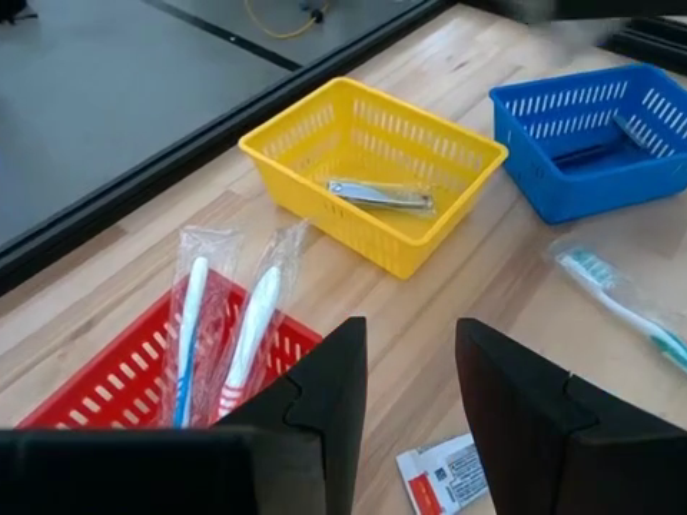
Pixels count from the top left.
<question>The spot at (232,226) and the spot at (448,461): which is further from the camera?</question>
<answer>spot at (232,226)</answer>
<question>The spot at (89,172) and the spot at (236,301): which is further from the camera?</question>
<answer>spot at (89,172)</answer>
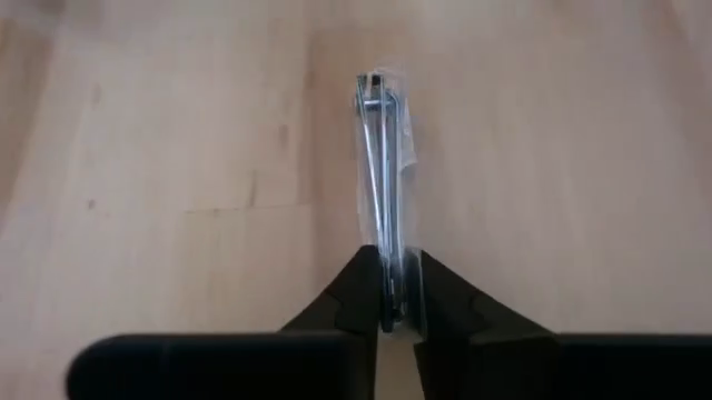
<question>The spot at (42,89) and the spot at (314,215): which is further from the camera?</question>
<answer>spot at (42,89)</answer>
